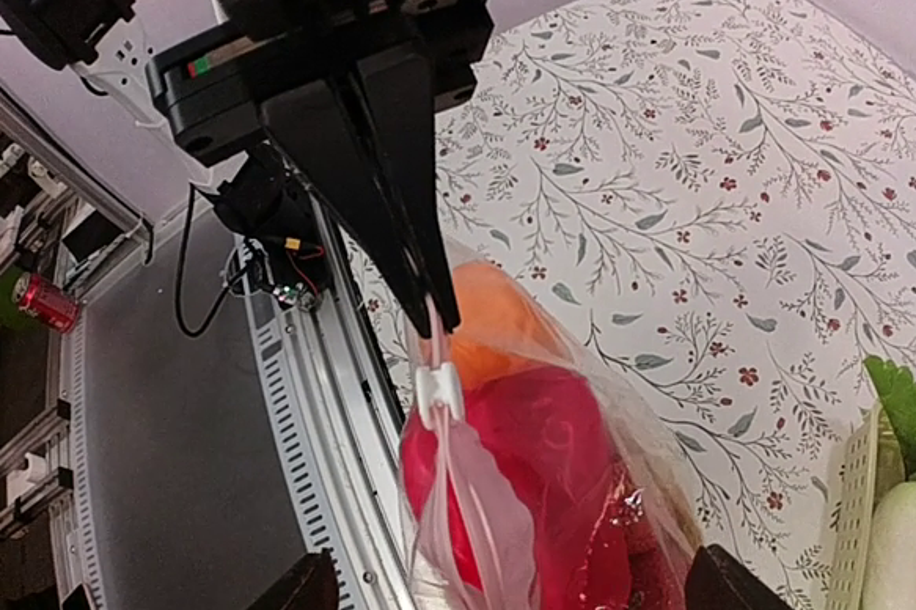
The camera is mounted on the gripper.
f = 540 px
forward gap from the fingertips along the gripper's axis to the leafy green vegetable seen at (913, 411) (millimeters): 157
the leafy green vegetable seen at (913, 411) offset from gripper (L/R) (millimeters): right 267
gripper lateral delta to the white radish seen at (908, 516) (millimeters): right 269
